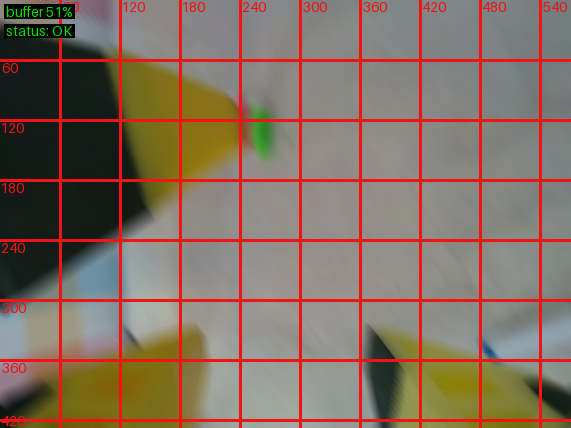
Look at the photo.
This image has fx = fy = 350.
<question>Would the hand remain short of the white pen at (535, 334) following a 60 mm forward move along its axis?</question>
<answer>no</answer>
